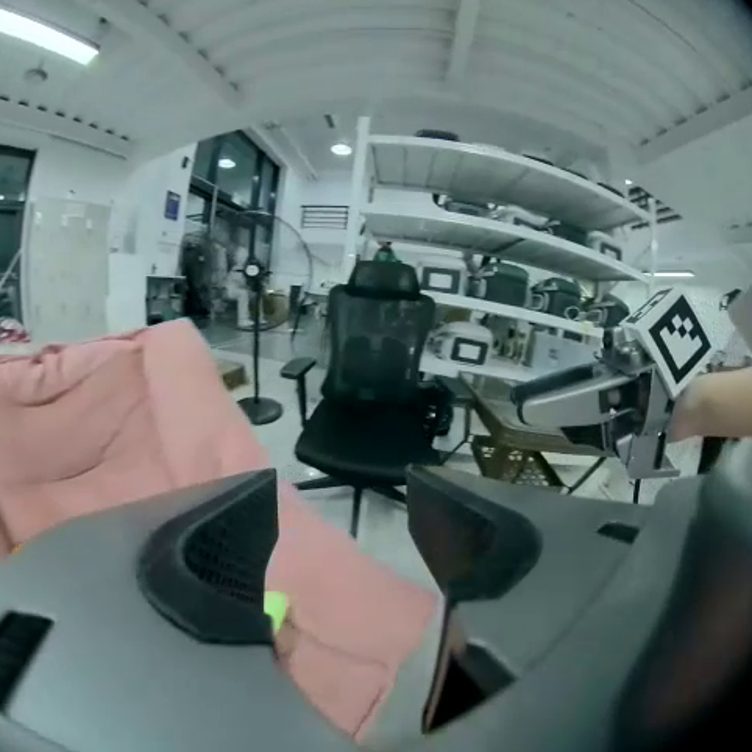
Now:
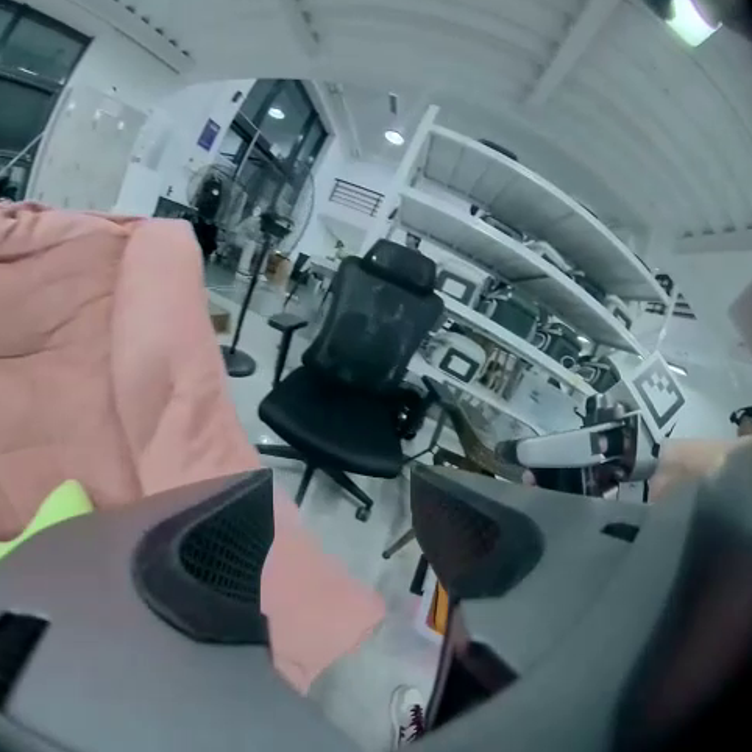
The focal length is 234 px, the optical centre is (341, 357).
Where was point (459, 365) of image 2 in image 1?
[469, 351]
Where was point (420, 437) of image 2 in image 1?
[454, 430]
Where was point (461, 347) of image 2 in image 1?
[465, 333]
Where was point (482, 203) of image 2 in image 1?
[441, 189]
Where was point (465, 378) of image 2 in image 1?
[479, 361]
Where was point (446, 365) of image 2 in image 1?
[457, 355]
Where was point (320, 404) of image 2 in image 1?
[349, 430]
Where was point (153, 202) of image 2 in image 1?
[143, 283]
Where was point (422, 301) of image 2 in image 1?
[414, 304]
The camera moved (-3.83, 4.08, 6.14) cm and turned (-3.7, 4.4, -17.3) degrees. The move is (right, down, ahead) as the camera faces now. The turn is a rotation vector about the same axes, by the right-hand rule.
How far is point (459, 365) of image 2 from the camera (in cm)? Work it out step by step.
Same point in image 1: (469, 351)
Lens distortion: too large to triangulate
Depth by eye ~ 128.5 cm
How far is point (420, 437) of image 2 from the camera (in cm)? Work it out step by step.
Same point in image 1: (454, 430)
Lens distortion: too large to triangulate
Depth by eye ~ 154.8 cm
